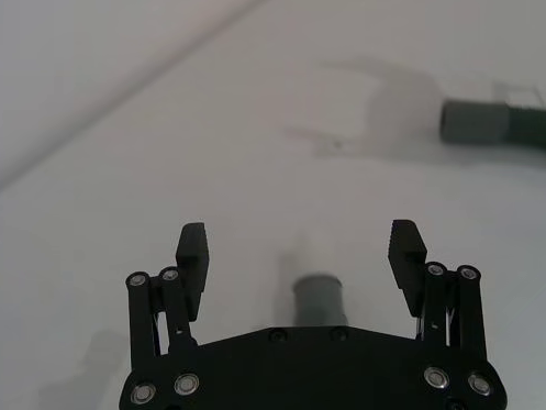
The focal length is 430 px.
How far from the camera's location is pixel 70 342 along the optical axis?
20.6 cm

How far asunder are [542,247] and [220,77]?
25.3 centimetres

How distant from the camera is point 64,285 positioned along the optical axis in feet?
0.730

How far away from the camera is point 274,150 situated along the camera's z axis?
0.283m

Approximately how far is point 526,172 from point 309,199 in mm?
155

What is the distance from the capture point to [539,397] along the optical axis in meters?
0.191

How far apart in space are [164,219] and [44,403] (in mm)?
103

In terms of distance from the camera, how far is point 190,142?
0.288 metres

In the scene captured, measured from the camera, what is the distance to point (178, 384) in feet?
0.316

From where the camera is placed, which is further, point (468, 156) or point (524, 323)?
point (468, 156)

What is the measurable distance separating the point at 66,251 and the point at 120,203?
39 millimetres

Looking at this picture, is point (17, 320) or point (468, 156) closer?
point (17, 320)

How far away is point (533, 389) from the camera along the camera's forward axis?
0.193 meters

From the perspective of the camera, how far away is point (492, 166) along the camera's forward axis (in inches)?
11.37

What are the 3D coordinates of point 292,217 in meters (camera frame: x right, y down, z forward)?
(0.011, 0.007, 0.248)

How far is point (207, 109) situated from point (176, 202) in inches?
3.53

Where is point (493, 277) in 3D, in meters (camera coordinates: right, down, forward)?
(0.119, 0.039, 0.230)

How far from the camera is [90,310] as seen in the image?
0.216 metres

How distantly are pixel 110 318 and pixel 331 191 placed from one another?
0.457ft

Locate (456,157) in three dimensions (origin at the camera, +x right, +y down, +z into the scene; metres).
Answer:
(0.126, -0.032, 0.292)
